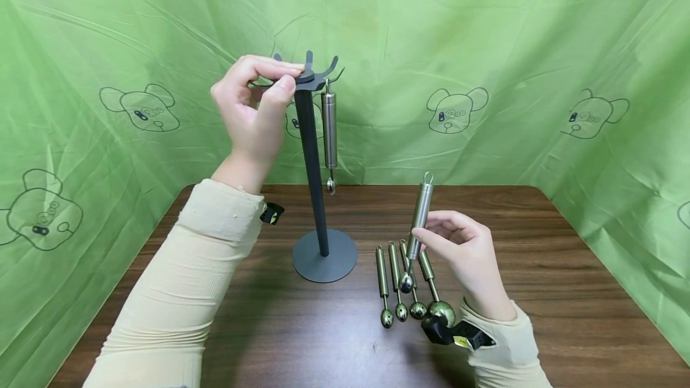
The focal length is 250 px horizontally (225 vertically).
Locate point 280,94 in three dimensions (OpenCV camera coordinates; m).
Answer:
(-0.052, -0.085, 0.194)

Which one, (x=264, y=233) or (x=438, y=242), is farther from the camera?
(x=264, y=233)

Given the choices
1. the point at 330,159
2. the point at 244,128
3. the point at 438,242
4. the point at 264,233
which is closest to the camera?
the point at 244,128

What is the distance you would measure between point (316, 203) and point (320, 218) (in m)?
0.048

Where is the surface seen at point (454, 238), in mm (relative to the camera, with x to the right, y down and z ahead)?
(137, 63, 317)

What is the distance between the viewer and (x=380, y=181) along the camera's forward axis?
0.702 metres

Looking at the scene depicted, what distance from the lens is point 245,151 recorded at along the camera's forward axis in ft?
0.783

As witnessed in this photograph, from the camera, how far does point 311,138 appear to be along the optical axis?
29.6cm

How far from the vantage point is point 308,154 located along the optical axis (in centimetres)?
31.4

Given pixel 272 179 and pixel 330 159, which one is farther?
pixel 272 179

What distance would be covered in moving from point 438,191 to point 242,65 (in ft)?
1.950

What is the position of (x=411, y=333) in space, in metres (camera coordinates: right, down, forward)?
(0.112, 0.270, 0.436)

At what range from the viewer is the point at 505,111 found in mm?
529

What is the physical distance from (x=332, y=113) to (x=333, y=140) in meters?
0.036

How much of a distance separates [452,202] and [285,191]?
44.8 cm

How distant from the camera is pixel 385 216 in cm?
62.6

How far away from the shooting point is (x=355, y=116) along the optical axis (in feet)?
1.696

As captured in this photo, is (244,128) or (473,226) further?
(473,226)

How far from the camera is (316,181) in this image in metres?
0.352

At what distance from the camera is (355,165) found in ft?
2.076

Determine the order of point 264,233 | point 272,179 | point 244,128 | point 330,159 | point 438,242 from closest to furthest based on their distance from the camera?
point 244,128 < point 438,242 < point 330,159 < point 264,233 < point 272,179

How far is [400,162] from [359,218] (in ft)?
0.632

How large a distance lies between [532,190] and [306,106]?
72.0 centimetres
